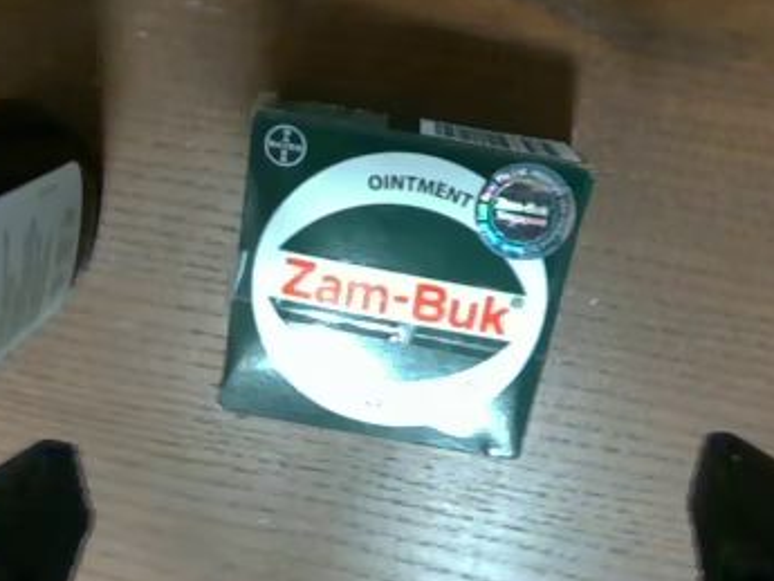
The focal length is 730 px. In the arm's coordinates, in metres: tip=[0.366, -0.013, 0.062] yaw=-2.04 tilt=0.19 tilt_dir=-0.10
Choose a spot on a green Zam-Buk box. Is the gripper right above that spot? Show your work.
Green Zam-Buk box: pixel (413, 216)
Where the gripper would land: (383, 328)
Error right in the image ≈ 0.004 m
Error up in the image ≈ 0.022 m
Image right, in the arm's axes = (cos(yaw), sin(yaw)) = (cos(-2.04), sin(-2.04)) = (-0.452, -0.892)
Image up, in the arm's axes = (-sin(yaw), cos(yaw)) = (0.892, -0.452)
Move = error right × image right + error up × image up = 0.004 × (-0.452, -0.892) + 0.022 × (0.892, -0.452) = (0.018, -0.014) m
Goal = tip + move = (0.366, -0.013) + (0.018, -0.014) = (0.384, -0.027) m
Distance to move = √(0.018² + (-0.014)²) = 0.023 m
Lined up (within 0.02 m)? 0.023 ≥ 0.02, so no
